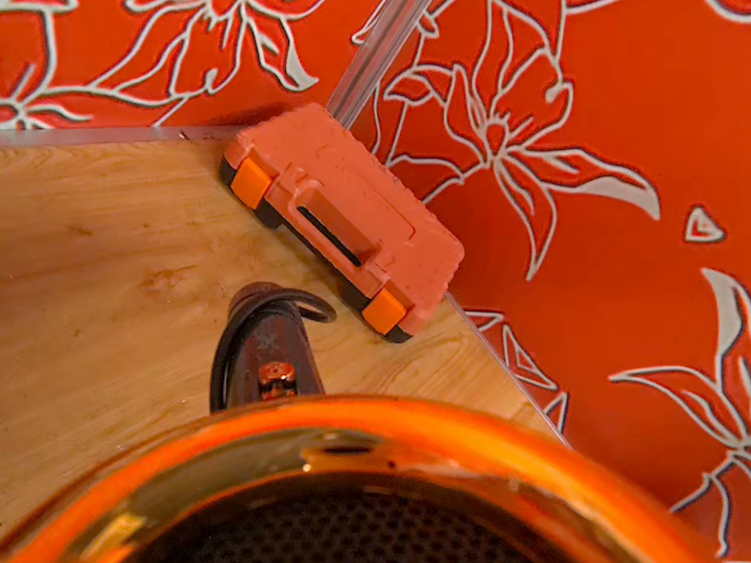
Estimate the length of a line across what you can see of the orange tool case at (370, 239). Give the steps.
Physical size: about 26.3 cm
Edges: (252, 127), (438, 304)
Size in pixels = sqrt((438 - 252)^2 + (304 - 127)^2) = 257 px
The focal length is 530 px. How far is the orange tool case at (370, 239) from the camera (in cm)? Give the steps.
Depth = focal length * physical size / size in pixels = 530 * 26.3 / 257 = 54.2 cm
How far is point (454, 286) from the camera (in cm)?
79.1
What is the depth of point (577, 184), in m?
0.653
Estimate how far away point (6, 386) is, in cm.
33.1
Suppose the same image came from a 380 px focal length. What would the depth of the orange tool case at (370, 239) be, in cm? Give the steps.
Depth = focal length * physical size / size in pixels = 380 * 26.3 / 257 = 38.9 cm
